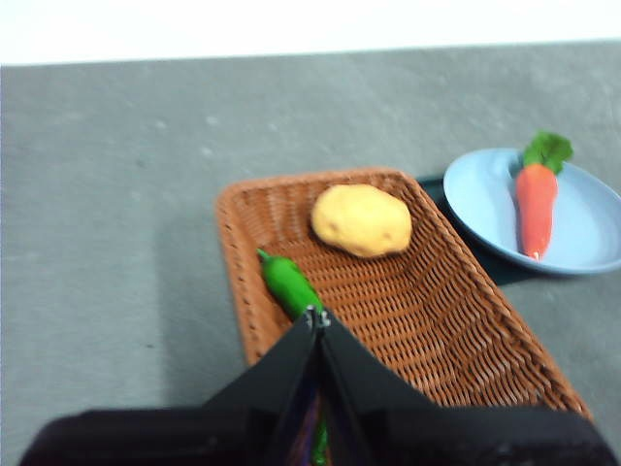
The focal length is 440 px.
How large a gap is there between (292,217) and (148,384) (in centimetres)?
19.0

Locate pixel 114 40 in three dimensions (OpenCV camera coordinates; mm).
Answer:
(-305, -291, 665)

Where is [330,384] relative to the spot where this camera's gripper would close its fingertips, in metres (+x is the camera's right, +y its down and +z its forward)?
(0.003, 0.007, -0.034)

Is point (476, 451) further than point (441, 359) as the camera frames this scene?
No

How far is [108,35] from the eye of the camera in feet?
2.160

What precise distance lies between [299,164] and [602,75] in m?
0.660

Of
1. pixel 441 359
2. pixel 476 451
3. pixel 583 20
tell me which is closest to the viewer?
pixel 476 451

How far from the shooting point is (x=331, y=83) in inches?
27.61

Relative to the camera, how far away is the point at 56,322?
353 mm

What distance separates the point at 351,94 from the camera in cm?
68.1

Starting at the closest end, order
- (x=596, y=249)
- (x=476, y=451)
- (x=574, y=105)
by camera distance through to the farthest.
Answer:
(x=476, y=451) < (x=596, y=249) < (x=574, y=105)

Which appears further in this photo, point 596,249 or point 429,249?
point 596,249

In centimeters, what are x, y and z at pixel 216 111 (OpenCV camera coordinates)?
(-14.0, -17.0, 61.1)

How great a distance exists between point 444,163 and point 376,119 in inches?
4.96

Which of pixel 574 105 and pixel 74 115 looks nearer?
pixel 74 115

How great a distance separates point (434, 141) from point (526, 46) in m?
0.466

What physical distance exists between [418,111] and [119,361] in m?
0.528

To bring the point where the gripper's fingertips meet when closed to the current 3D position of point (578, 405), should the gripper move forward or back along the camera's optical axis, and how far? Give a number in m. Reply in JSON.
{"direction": "forward", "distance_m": 0.148}

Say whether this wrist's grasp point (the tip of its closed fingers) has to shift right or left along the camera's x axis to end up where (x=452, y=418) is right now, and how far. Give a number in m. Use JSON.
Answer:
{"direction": "right", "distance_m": 0.017}

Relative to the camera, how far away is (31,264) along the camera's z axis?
0.391 metres

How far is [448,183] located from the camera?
1.604 feet

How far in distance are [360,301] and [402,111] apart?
382 millimetres

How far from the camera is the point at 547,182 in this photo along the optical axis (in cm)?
48.8

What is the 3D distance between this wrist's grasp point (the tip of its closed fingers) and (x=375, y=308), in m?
0.250

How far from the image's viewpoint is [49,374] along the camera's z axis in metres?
0.322

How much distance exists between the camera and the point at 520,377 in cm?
30.6

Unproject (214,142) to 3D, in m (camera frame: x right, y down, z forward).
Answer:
(-0.130, -0.115, 0.556)
